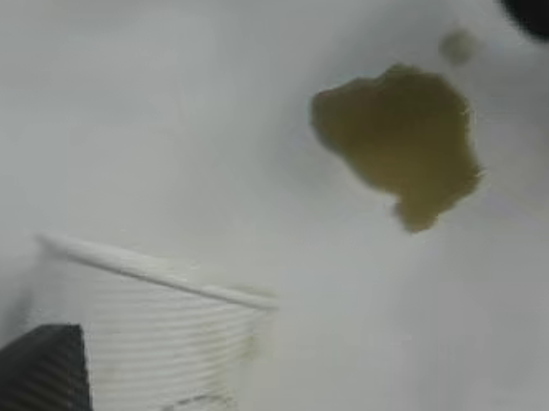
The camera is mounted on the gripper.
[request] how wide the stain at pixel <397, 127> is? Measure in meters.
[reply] about 0.069 meters
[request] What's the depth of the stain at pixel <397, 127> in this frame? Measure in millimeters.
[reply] about 366 millimeters
